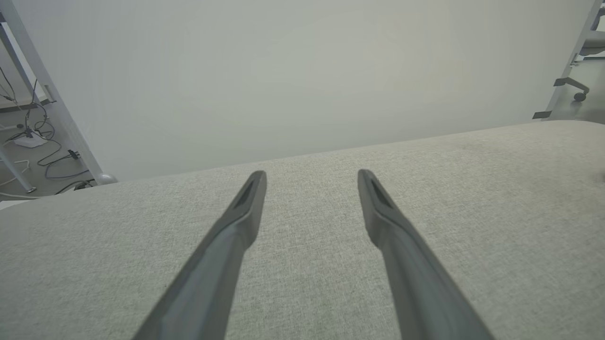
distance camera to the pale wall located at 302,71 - 18.6 inches
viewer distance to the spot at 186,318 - 2.0 inches
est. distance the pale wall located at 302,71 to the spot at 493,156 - 14.0 inches
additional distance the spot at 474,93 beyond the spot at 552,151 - 10.1 inches
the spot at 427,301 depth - 2.2 inches
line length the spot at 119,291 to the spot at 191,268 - 6.2 inches
